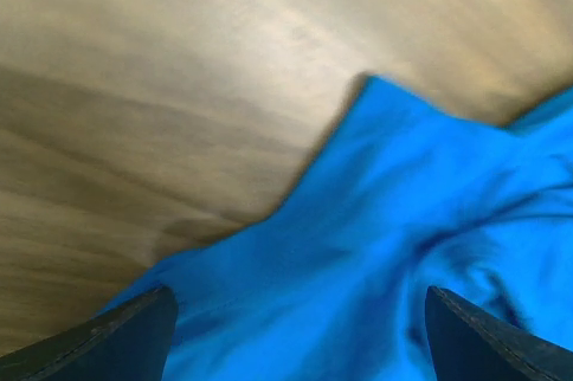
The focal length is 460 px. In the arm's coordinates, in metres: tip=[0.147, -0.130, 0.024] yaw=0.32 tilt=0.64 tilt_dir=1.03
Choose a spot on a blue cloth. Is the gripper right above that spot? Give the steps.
Blue cloth: pixel (539, 217)
Spot straight below the gripper: (274, 272)
Gap right in the image ≈ 0.127 m
Gap up in the image ≈ -0.003 m
Image right, in the arm's axes = (cos(yaw), sin(yaw)) = (cos(0.32), sin(0.32)) = (0.949, 0.315)
Image up, in the arm's axes = (-sin(yaw), cos(yaw)) = (-0.315, 0.949)
Move = gap right * image right + gap up * image up = 0.127 * (0.949, 0.315) + (-0.003) * (-0.315, 0.949) = (0.121, 0.037) m
New position = tip + move = (0.147, -0.130) + (0.121, 0.037) = (0.268, -0.093) m
Length of the move = sqrt(0.121^2 + 0.037^2) = 0.127 m
Lined up (within 0.02 m)? 0.127 >= 0.02, so no
